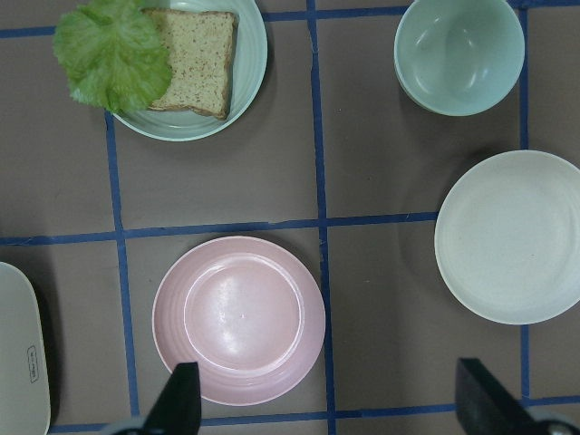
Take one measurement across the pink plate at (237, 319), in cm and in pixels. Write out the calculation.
Real size: about 21.0 cm
Opposite edges: (173, 265), (306, 374)
Apparent size = sqrt((306 - 173)^2 + (374 - 265)^2) = 172 px
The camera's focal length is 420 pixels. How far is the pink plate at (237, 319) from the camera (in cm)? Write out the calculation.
Distance = focal length * real size / apparent size = 420 * 21.0 / 172 = 51.3 cm
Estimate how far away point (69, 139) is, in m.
0.49
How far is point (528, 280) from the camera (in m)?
0.51
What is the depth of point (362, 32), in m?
0.48
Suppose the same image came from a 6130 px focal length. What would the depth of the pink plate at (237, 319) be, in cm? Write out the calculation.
Distance = focal length * real size / apparent size = 6130 * 21.0 / 172 = 748.4 cm
